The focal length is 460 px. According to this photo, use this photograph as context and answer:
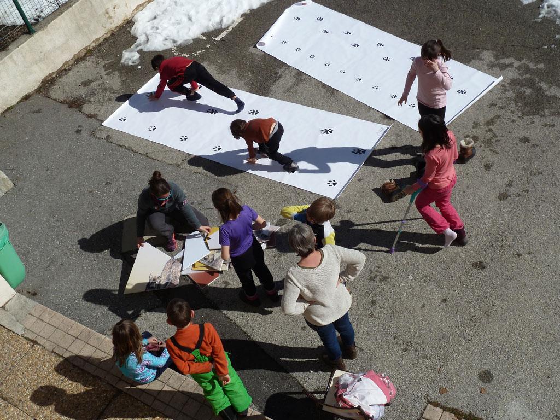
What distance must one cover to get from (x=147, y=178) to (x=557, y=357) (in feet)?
16.1

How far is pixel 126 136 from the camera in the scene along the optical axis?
6590 millimetres

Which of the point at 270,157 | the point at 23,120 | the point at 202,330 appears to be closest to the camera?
the point at 202,330

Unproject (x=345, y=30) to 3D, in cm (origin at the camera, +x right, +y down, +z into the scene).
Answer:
(114, -310, 795)

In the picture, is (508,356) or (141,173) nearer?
(508,356)

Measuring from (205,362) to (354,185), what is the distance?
3106 mm

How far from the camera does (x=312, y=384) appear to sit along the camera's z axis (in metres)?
4.06

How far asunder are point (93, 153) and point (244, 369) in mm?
3854

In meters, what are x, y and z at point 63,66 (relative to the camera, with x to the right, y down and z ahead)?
(-3.65, -2.41, 7.76)

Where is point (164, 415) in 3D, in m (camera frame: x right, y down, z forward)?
(-0.98, 1.75, 3.90)

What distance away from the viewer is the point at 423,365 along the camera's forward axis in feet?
13.4

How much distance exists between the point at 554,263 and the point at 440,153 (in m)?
1.80

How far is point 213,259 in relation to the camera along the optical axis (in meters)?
4.94

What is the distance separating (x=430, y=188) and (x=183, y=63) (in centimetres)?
400

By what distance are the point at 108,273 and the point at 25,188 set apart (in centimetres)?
198

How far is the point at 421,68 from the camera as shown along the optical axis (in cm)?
495

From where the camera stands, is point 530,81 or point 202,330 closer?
point 202,330

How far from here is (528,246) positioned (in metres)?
4.86

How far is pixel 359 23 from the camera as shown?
8062 millimetres

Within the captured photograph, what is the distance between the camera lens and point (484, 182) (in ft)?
18.0

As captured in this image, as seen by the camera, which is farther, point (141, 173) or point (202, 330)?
point (141, 173)

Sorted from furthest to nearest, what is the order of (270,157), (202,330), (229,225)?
(270,157)
(229,225)
(202,330)

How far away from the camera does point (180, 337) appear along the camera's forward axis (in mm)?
3111
